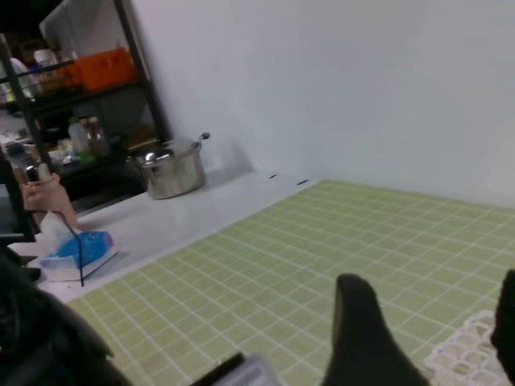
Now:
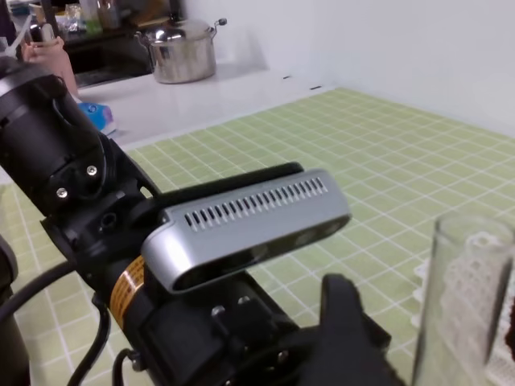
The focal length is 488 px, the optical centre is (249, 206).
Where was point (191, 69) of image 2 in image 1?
[182, 183]
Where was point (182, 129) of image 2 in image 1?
[180, 243]
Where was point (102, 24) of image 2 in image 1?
[94, 153]
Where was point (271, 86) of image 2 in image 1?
[260, 187]
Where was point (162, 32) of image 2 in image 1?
[151, 154]
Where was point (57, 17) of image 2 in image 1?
[51, 152]
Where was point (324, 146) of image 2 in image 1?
[319, 240]
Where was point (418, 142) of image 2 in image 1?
[407, 224]
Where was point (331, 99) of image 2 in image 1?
[318, 192]
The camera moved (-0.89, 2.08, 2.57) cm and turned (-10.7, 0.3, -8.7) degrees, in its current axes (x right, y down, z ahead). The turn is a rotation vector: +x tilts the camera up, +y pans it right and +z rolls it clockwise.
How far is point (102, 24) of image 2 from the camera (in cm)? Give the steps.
Match in image 1: (94, 153)
Lens distortion: small
With the camera's turn undone = (94, 153) rotated by (10.7, -0.3, 8.7) degrees = (102, 33)
Shift in y = 33 - 24 = 9 px, too small to triangulate
Depth by eye ≈ 183.8 cm
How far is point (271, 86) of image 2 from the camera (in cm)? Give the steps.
Match in image 1: (260, 187)
Lens distortion: small
With the camera's turn undone = (260, 187) rotated by (10.7, -0.3, 8.7) degrees = (268, 96)
Shift in y = 96 - 86 = 10 px
Pixels from centre = 96 - 206 = -110 px
Depth = (focal length · move down - pixels from centre · move ahead) / shift = (488 · 2.08 - (-110) · 2.57) / 10 = (1015.04 - (-282.7)) / 10 = 1297.74 / 10 = 129.8 cm
